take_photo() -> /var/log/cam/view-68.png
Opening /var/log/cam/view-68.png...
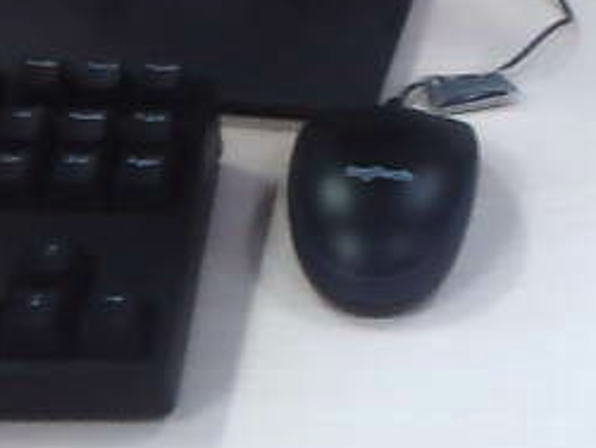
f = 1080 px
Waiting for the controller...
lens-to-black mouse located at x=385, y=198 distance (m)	0.327
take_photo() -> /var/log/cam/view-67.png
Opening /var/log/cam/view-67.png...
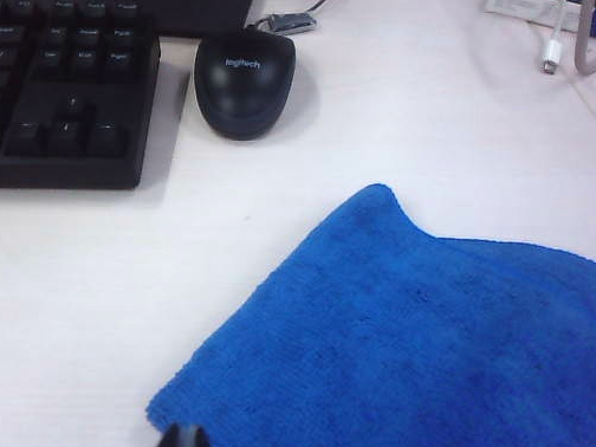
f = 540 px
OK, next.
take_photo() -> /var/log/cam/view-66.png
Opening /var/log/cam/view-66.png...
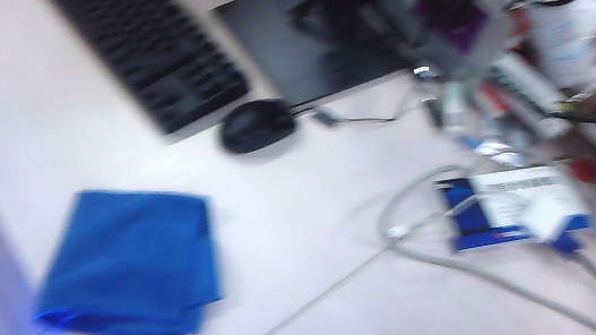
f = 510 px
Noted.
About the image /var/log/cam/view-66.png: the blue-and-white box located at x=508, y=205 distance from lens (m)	0.657
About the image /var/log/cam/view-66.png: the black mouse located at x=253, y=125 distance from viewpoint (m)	0.654
